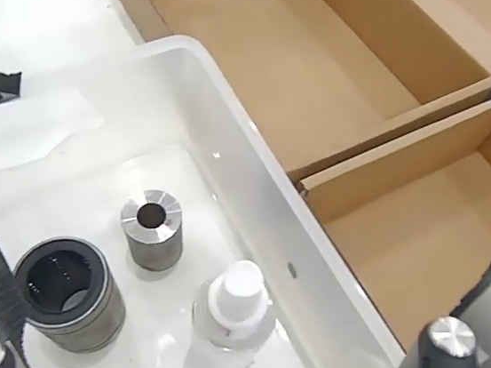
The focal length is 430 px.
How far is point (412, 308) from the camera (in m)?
0.301
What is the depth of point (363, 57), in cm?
41.8
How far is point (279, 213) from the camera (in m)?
0.242
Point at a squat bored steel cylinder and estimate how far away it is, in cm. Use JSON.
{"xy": [153, 232], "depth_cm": 26.2}
